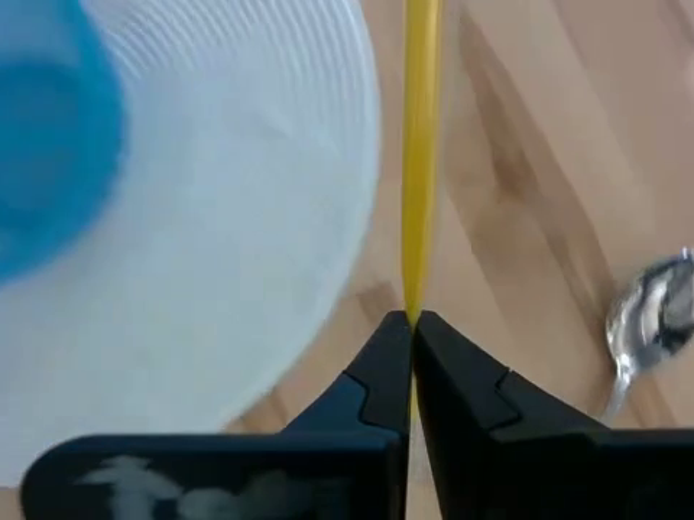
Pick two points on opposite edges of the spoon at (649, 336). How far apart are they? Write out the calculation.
Actual size ≈ 3.7 cm
Endpoints: (615, 302), (669, 356)
Size in the image = √((669 - 615)² + (356 - 302)²) = 76 px
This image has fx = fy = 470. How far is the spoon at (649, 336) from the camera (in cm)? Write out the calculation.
Depth = focal length · actual size / size in the image = 470 · 3.7 / 76 = 22.9 cm
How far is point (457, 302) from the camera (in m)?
0.241
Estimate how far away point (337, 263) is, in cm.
24.3
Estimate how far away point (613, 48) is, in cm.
23.9
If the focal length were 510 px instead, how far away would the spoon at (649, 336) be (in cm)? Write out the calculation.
Depth = focal length · actual size / size in the image = 510 · 3.7 / 76 = 24.8 cm
